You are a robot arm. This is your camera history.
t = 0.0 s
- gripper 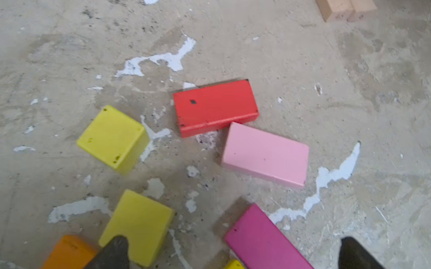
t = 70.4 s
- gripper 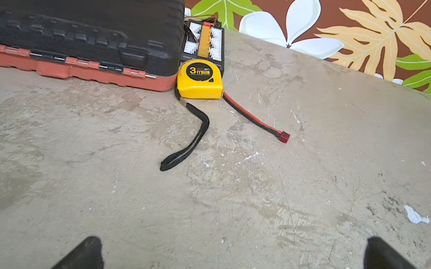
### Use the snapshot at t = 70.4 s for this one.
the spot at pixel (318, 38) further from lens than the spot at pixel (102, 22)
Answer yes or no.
Yes.

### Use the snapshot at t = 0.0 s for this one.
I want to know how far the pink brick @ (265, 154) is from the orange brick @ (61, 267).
13.7 cm.

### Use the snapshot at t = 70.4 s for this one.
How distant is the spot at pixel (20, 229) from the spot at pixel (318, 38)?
55.9 cm.

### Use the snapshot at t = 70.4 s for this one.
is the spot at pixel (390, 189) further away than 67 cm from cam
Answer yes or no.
No.

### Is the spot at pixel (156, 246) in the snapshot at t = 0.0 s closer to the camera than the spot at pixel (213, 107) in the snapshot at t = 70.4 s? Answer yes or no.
Yes.

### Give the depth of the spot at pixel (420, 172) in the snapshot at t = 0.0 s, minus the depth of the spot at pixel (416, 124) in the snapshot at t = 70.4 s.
-23.0 cm.

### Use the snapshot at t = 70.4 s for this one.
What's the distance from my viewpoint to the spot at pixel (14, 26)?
26.9 cm.

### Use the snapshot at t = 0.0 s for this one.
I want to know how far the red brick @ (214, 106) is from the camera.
19.7 cm.

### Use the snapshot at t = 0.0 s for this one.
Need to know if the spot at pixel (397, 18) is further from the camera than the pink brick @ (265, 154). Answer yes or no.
Yes.

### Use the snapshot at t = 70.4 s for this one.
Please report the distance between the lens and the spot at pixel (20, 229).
20.7 cm.

